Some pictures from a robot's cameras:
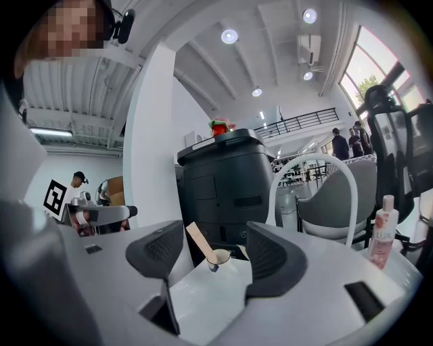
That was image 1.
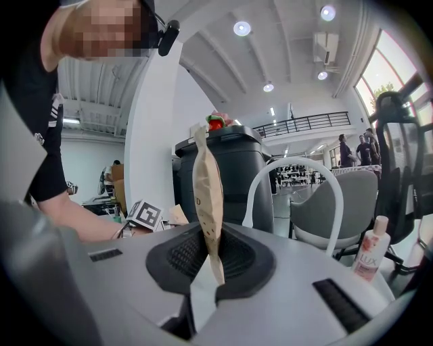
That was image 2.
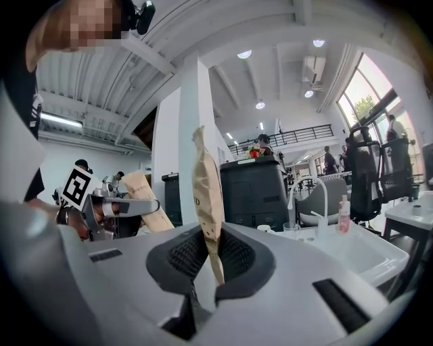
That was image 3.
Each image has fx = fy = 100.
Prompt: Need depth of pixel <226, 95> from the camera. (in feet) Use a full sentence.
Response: Seen from the camera, pixel <226, 95> lies at a depth of 15.3 feet.

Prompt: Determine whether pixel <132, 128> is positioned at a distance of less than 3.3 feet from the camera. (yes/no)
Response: no

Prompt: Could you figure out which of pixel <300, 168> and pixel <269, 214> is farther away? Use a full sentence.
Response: Depth comparison of pixel <300, 168> and pixel <269, 214>: the farther is pixel <300, 168>.

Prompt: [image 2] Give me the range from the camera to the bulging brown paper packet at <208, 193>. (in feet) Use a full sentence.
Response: The estimated depth of the bulging brown paper packet at <208, 193> from the camera is 0.3 feet.

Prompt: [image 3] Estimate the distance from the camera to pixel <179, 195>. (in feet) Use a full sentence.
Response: Seen from the camera, pixel <179, 195> lies at a depth of 3.5 feet.

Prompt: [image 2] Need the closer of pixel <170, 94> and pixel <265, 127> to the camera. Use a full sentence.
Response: Of pixel <170, 94> and pixel <265, 127>, the lower depth value goes to pixel <170, 94>.

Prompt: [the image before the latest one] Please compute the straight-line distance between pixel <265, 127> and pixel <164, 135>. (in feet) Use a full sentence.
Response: The segment joining pixel <265, 127> and pixel <164, 135> has a length of 20.5 feet.

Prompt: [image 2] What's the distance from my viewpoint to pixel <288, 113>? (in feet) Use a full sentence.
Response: From the lens, pixel <288, 113> is about 14.8 feet away.

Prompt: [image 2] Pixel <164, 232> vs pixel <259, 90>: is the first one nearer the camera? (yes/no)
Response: yes

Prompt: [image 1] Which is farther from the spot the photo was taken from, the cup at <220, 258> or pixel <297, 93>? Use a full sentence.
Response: Comparing how far the cup at <220, 258> and pixel <297, 93> are from the camera, the farther is pixel <297, 93>.

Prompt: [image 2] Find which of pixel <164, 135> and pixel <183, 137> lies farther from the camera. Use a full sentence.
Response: Of pixel <164, 135> and pixel <183, 137>, the one farther from the camera is pixel <183, 137>.

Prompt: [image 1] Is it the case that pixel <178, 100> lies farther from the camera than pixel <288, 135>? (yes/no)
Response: no

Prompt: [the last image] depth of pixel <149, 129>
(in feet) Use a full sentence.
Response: The picture puts pixel <149, 129> at a depth of 7.1 feet.

